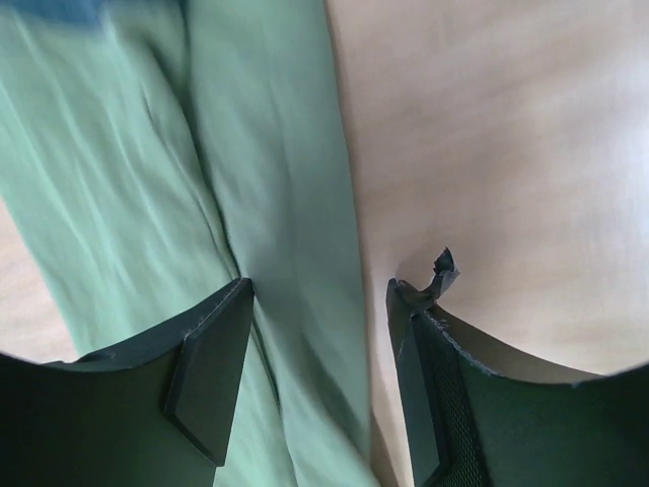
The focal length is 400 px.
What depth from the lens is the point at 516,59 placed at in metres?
0.113

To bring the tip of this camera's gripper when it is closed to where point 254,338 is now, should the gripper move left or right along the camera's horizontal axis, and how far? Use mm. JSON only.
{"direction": "left", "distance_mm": 28}

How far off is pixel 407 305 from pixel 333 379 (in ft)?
0.219

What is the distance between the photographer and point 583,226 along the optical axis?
119mm

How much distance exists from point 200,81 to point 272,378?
0.415ft

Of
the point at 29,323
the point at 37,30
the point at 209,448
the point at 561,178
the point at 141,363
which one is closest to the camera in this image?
the point at 141,363

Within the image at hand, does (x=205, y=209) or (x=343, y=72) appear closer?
(x=343, y=72)

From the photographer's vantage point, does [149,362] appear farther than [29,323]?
No

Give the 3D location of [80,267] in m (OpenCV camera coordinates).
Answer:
(-0.121, 0.012, 0.194)

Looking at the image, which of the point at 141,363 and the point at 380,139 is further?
the point at 380,139

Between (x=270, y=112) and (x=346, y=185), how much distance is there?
0.037m

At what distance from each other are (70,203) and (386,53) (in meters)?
0.152

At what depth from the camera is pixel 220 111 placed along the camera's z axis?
14.3 centimetres

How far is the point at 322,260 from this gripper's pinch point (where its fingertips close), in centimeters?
1.2

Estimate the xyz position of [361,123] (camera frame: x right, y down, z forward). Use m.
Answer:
(0.012, -0.042, 0.138)

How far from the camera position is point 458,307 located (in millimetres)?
145

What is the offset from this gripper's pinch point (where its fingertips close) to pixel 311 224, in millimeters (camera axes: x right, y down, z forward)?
(-3, -25, 0)

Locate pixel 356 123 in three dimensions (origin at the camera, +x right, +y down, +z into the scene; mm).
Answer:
(11, -42, 139)

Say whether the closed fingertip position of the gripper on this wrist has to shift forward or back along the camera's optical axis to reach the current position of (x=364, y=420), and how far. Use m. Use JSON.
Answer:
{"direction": "forward", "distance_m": 0.025}

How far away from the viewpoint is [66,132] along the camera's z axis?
165mm

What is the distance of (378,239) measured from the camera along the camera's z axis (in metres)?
0.150

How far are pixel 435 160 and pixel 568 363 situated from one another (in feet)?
0.272

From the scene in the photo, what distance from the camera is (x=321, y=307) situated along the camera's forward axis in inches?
6.26

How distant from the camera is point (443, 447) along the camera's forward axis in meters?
0.084

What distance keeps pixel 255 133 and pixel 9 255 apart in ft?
0.773

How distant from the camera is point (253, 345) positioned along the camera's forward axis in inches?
6.76

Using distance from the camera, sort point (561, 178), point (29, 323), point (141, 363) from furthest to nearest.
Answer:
point (29, 323), point (561, 178), point (141, 363)
